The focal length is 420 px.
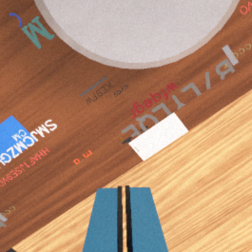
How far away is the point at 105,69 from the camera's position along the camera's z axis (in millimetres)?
206

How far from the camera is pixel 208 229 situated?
25.8cm

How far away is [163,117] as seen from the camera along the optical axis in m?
0.220

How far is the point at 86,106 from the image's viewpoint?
214 millimetres
